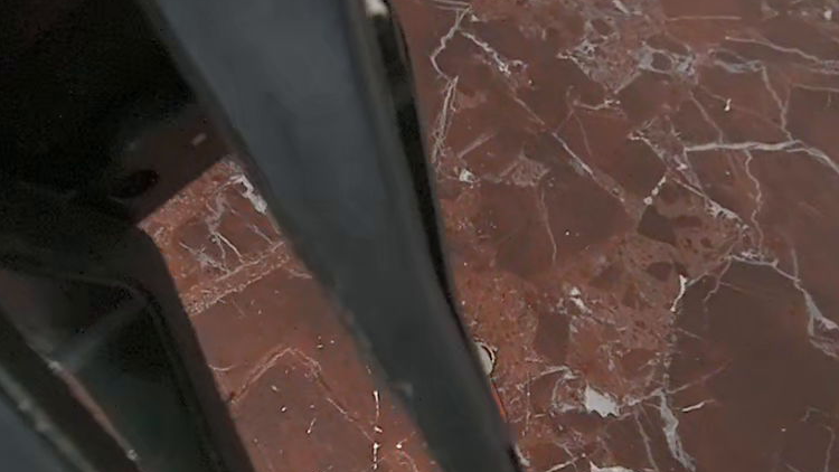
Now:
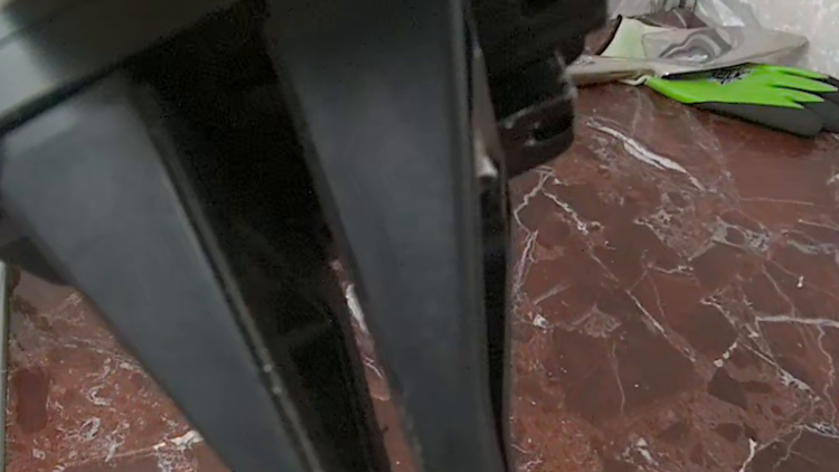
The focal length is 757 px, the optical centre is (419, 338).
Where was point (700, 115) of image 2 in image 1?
out of view
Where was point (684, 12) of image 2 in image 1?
out of view
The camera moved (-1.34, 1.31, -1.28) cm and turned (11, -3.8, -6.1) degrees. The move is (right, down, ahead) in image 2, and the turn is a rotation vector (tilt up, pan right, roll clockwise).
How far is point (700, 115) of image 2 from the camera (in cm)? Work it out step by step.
Same point in image 1: out of view, so can't triangulate
Estimated depth ≈ 70.1 cm
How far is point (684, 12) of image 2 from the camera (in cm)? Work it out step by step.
Same point in image 1: out of view, so can't triangulate
Estimated depth ≈ 84.5 cm
